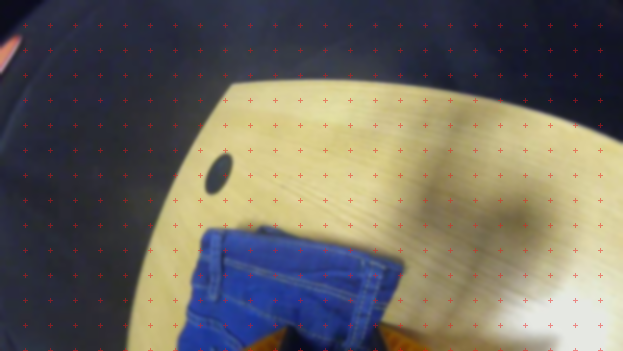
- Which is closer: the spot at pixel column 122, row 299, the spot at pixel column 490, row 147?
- the spot at pixel column 490, row 147
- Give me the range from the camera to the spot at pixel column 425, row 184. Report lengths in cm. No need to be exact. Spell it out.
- seventeen centimetres
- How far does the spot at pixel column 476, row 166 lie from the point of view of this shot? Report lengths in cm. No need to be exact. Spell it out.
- fifteen centimetres
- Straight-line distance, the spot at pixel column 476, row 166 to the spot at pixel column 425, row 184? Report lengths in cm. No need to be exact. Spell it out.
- four centimetres
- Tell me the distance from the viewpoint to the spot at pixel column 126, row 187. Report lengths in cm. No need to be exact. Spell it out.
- thirty-nine centimetres
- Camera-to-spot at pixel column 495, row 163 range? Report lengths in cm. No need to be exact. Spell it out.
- fourteen centimetres
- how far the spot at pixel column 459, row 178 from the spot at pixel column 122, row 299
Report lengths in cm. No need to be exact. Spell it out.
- sixty-three centimetres
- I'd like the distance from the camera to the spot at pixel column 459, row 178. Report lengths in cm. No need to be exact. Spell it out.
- fifteen centimetres
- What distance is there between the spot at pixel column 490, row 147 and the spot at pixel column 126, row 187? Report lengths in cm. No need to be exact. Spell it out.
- fifty-one centimetres
